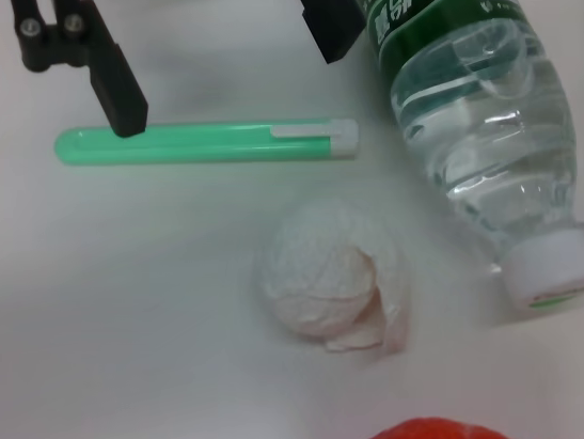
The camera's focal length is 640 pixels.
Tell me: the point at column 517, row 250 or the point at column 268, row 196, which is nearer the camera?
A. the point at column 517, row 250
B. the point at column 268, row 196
A
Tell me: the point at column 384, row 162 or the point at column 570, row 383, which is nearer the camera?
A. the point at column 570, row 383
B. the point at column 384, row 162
A
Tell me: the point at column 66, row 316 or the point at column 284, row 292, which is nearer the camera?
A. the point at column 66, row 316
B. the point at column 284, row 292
B
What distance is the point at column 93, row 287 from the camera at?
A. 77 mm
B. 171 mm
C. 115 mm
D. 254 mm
D
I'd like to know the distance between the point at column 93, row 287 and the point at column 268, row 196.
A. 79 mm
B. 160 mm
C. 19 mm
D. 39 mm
A
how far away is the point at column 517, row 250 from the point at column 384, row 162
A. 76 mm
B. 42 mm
A
